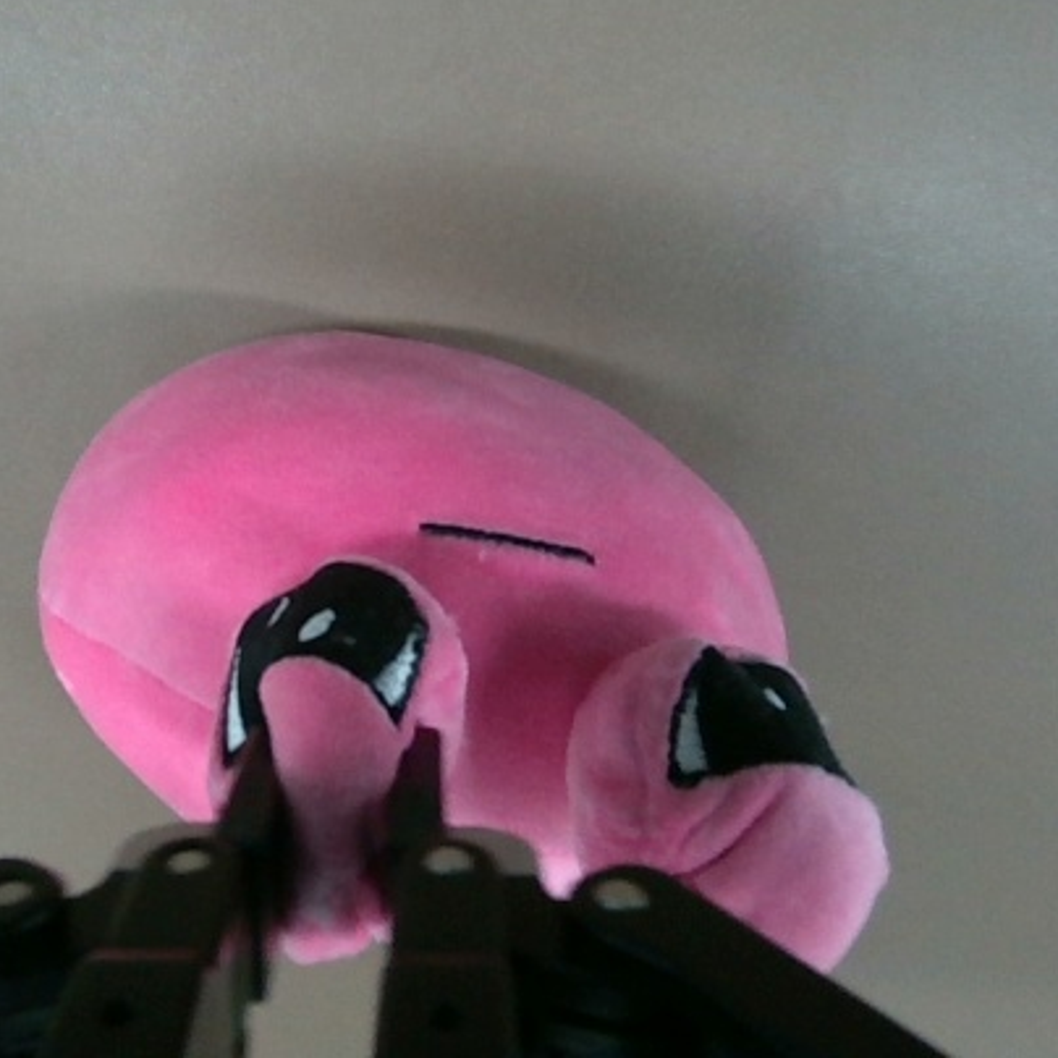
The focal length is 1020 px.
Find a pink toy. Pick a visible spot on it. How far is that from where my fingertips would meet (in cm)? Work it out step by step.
Where the fingertips would meet: pixel (342, 824), depth: about 16.4 cm
Pink toy: pixel (341, 540), depth: about 19.6 cm
Forward = object depth - fingertip depth = 19.6 - 16.4 = 3.2 cm
Right of the fingertips: about -0.2 cm
Down from the fingertips: about -4.3 cm
Straight-line distance = sqrt(forward^2 + right^2 + down^2) = sqrt(3.2^2 + (-0.2)^2 + (-4.3)^2) = 5.4 cm
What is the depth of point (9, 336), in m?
0.303
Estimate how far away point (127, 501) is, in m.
0.226
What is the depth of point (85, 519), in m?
0.238
